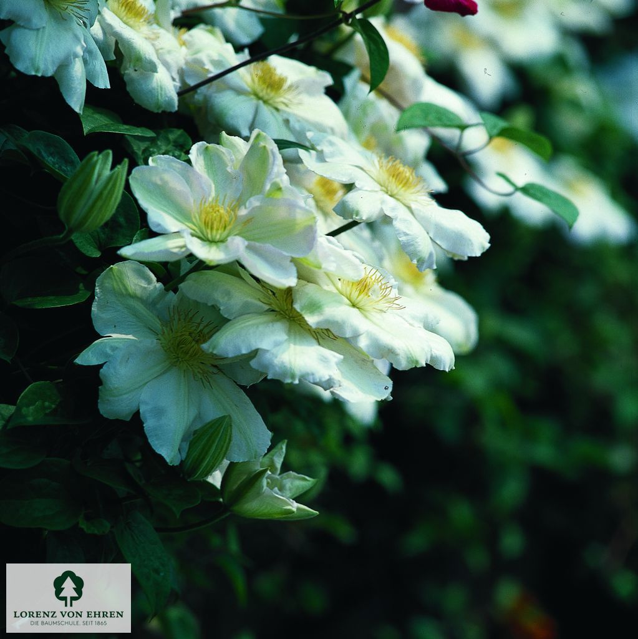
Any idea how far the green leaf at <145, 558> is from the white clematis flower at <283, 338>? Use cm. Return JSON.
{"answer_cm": 15.7}

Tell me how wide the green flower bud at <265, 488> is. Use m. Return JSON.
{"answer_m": 0.047}

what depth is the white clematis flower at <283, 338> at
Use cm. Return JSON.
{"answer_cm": 64.7}

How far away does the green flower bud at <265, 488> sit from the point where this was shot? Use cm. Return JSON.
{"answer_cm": 69.4}

